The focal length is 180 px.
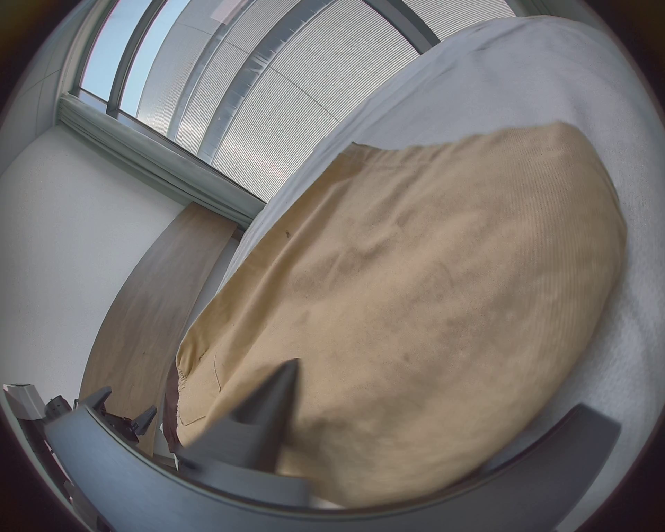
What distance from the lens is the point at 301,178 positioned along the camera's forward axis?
49.7 cm

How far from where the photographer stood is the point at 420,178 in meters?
0.113

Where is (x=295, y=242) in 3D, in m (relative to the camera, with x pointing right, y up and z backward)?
(-0.038, 0.025, -0.186)

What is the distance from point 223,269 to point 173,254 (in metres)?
0.320

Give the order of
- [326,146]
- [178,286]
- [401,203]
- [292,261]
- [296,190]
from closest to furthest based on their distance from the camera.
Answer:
1. [401,203]
2. [292,261]
3. [296,190]
4. [326,146]
5. [178,286]

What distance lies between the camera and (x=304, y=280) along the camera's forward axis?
152 mm

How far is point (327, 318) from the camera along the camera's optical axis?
112 millimetres

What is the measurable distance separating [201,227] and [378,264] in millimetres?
1290

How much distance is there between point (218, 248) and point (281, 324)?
3.689 ft

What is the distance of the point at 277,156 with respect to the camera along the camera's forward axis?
972mm

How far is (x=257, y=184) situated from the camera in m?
1.095

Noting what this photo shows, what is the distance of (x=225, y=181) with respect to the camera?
0.990 meters

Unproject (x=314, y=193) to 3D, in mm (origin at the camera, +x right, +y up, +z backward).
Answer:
(-22, 92, -219)

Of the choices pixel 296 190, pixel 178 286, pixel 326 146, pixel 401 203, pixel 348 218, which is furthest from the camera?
pixel 178 286

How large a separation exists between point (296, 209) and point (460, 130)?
192 millimetres

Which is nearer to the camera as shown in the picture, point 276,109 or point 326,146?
point 326,146

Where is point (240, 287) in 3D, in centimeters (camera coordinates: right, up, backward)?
(-12.1, -2.8, -22.1)

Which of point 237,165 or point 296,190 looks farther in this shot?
point 237,165

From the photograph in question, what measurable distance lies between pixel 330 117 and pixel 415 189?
104.5cm

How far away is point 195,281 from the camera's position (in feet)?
2.772

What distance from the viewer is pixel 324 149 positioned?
504 mm

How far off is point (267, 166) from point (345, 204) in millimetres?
1102

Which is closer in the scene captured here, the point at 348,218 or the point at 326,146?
the point at 348,218
